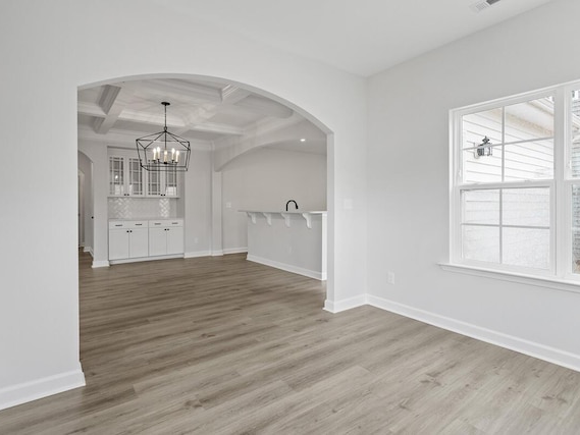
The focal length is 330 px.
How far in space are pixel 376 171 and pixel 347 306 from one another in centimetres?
162

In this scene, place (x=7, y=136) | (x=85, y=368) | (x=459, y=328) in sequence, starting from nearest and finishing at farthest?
(x=7, y=136) → (x=85, y=368) → (x=459, y=328)

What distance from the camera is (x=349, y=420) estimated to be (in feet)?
6.24

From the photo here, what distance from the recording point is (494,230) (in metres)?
3.05

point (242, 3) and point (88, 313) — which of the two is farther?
point (88, 313)

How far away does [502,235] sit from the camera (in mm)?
3005

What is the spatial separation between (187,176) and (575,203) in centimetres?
696

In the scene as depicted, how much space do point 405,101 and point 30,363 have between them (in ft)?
13.0

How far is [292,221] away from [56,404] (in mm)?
4547

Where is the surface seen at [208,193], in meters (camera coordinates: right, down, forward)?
(-2.02, -0.60, 8.08)

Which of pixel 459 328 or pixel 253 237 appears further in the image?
pixel 253 237

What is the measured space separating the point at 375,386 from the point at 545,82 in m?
2.65

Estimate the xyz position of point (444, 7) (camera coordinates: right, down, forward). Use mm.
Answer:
(1230, -1671, 2665)

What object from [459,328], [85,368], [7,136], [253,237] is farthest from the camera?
[253,237]

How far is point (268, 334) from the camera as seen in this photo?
10.2ft

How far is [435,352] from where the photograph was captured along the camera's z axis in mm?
2764

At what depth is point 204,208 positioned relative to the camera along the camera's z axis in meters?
8.06

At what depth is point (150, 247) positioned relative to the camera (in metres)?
7.33

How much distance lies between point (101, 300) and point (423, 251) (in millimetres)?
4005

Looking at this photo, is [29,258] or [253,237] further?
[253,237]

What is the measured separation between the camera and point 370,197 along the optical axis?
4.02m

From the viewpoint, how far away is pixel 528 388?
225cm

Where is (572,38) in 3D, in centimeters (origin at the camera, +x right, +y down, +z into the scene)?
(208, -132, 250)
